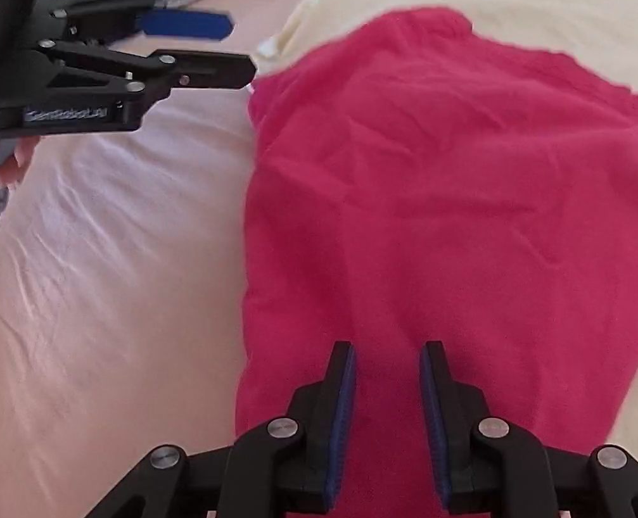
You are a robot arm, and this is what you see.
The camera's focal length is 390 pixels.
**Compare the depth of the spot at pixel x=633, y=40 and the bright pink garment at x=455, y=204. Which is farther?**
The spot at pixel x=633, y=40 lies farther out.

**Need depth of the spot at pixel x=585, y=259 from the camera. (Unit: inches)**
I'd say 3.9in.

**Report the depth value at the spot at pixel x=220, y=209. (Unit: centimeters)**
The camera is 15.1cm from the spot at pixel x=220, y=209.

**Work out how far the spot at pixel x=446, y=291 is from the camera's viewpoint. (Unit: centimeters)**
Maybe 10.5cm.

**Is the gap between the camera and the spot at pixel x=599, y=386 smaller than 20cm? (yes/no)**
yes

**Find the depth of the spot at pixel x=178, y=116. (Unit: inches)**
About 7.4in.

